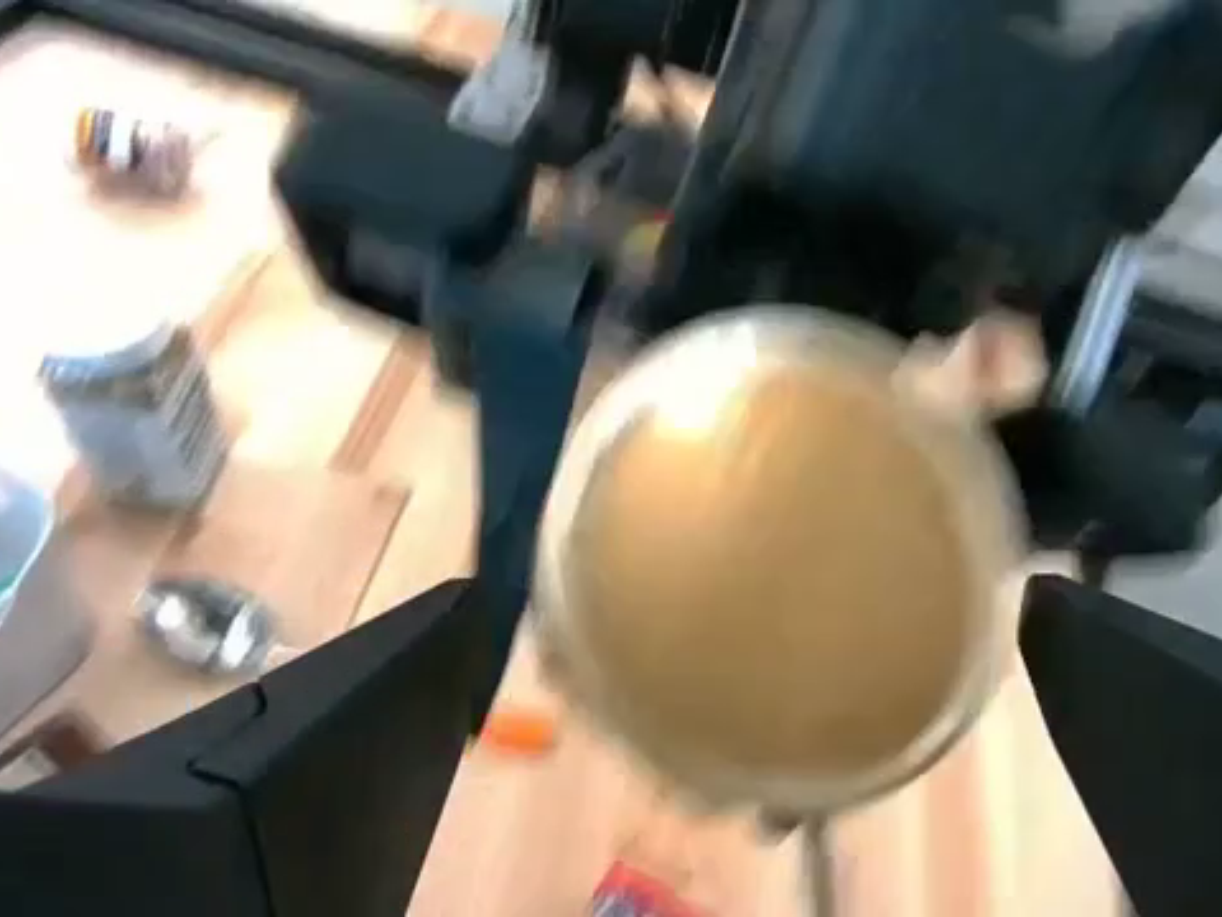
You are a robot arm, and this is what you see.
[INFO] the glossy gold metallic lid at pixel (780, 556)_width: 2.4in
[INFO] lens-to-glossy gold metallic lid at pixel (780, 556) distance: 4.0in
